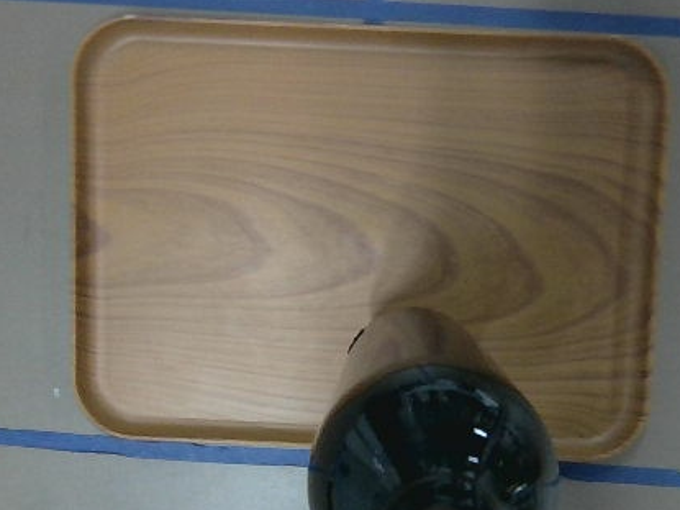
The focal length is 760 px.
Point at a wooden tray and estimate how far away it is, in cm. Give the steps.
Location: (284, 182)
Edge pixels: (76, 224), (655, 249)
Size in the image = √((655 − 76)² + (249 − 224)²) = 580 px
Actual size ≈ 31.0 cm
Distance = focal length × actual size ÷ size in the image = 760 × 31.0 ÷ 580 = 40.6 cm
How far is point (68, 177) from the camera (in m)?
0.405
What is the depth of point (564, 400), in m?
0.412
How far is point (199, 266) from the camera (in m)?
0.408
